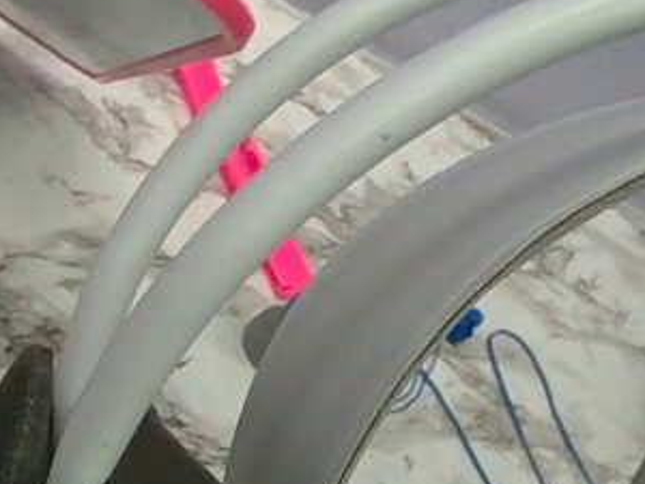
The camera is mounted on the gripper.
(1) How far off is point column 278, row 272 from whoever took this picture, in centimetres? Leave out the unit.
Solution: 49.4
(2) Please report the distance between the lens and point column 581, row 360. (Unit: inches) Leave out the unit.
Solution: 24.9
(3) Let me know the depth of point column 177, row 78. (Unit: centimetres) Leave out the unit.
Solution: 52.5
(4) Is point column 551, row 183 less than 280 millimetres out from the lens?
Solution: Yes
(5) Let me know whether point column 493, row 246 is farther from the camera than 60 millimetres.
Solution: Yes
